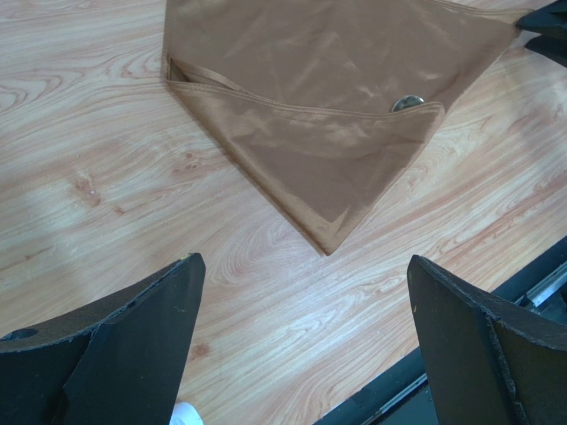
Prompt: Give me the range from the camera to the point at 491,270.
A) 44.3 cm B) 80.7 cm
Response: A

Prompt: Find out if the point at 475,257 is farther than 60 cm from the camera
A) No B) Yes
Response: A

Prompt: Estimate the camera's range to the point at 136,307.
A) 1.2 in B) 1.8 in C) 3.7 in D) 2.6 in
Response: C

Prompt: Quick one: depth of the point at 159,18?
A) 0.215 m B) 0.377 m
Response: B

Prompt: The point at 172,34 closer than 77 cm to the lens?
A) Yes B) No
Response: A

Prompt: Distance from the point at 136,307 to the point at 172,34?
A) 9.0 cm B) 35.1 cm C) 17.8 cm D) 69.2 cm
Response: B

